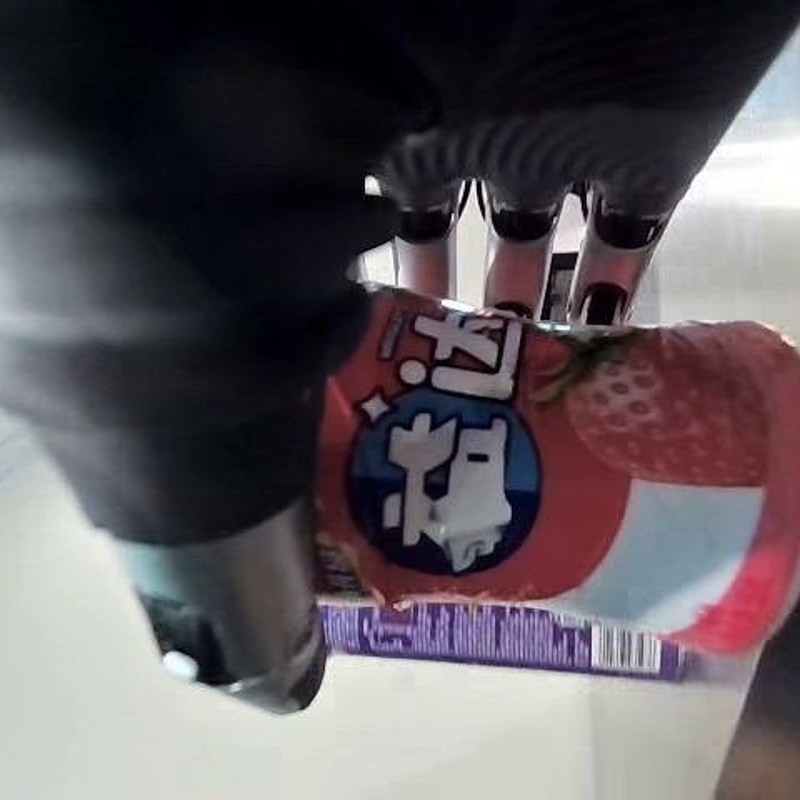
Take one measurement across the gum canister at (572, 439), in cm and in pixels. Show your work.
Physical size ≈ 4.9 cm
Edges: (555, 610), (583, 331)
Size in the image = √((583 − 555)² + (610 − 331)²) = 280 px
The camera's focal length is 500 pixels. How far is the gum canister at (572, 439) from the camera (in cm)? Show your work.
Depth = focal length × physical size / size in the image = 500 × 4.9 / 280 = 8.8 cm
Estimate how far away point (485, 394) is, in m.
0.084
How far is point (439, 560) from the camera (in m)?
0.083
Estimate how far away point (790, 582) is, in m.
0.079
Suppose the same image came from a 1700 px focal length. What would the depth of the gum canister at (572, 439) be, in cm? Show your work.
Depth = focal length × physical size / size in the image = 1700 × 4.9 / 280 = 29.8 cm
